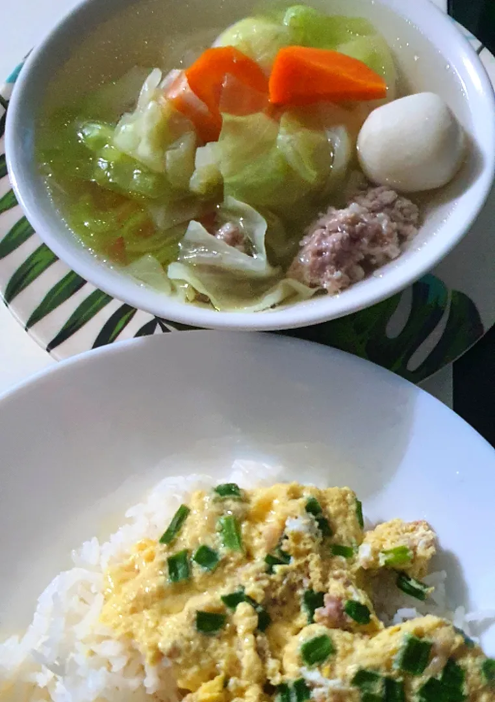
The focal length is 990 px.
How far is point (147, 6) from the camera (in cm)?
35.6
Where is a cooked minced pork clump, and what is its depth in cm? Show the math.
Pixel: (355, 240)
Opposite edges: (293, 278), (412, 202)
Size in pixels = √((412 - 293)² + (278 - 202)²) = 141 px
Real size ≈ 4.5 cm
Depth = focal length · real size / size in pixels = 990 · 4.5 / 141 = 31.6 cm
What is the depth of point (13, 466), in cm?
33.4
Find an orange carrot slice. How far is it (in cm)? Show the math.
Pixel: (321, 77)
Opposite edges: (271, 75), (386, 84)
Size in pixels = √((386 - 271)² + (84 - 75)²) = 115 px
Real size ≈ 3.8 cm
Depth = focal length · real size / size in pixels = 990 · 3.8 / 115 = 32.7 cm
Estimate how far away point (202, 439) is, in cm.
34.0
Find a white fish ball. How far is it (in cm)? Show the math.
Pixel: (412, 143)
Opposite edges: (359, 156), (462, 132)
Size in pixels = √((462 - 359)² + (156 - 132)²) = 106 px
Real size ≈ 3.4 cm
Depth = focal length · real size / size in pixels = 990 · 3.4 / 106 = 31.8 cm
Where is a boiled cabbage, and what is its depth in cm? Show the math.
Pixel: (238, 289)
Opposite edges: (168, 277), (311, 296)
Size in pixels = √((311 - 168)² + (296 - 277)²) = 144 px
Real size ≈ 4.7 cm
Depth = focal length · real size / size in pixels = 990 · 4.7 / 144 = 32.3 cm
